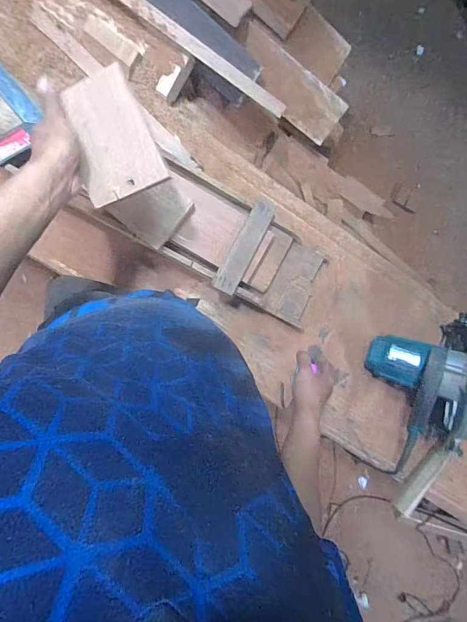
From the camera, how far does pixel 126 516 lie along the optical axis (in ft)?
0.614

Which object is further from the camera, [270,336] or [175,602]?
[270,336]

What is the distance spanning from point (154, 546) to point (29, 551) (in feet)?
0.183

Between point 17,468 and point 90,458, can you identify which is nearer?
point 17,468

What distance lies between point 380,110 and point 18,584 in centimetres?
196.5

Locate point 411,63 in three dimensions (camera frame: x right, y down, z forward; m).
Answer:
(0.792, -1.099, 1.674)

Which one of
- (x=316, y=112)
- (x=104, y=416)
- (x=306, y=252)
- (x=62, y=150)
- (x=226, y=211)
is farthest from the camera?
(x=316, y=112)

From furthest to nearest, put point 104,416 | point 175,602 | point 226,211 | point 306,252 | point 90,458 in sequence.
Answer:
point 306,252 > point 226,211 > point 104,416 > point 90,458 > point 175,602

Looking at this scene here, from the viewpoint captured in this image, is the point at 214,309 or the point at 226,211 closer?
the point at 226,211

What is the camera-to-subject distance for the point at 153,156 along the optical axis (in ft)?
1.629

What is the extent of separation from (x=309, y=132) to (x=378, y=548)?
5.747ft

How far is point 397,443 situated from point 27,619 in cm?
88.4

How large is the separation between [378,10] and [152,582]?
2.069 metres

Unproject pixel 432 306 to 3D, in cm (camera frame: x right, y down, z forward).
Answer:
(47.5, -1.1, 89.9)

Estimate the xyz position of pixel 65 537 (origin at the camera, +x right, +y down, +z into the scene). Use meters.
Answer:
(-0.074, 0.100, 0.166)

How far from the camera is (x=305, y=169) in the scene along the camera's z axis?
1.020m

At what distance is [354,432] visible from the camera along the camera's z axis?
0.863m

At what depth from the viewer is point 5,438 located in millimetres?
188

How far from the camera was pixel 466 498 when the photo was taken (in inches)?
35.70

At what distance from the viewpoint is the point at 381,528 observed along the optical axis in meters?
1.687

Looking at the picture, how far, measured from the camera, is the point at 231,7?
79.9 centimetres

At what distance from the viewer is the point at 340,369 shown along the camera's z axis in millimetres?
852

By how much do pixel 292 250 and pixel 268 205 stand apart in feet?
0.377
